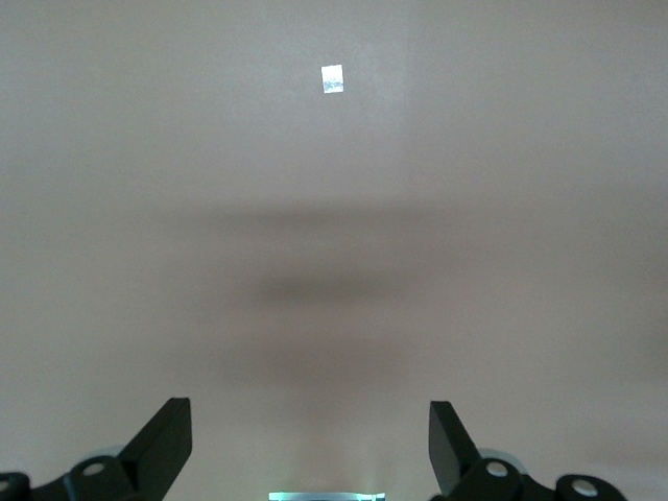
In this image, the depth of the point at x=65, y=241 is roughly 21.1in.
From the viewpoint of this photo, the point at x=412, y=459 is 26.2in away.
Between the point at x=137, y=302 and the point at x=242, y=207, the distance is 8.2in.
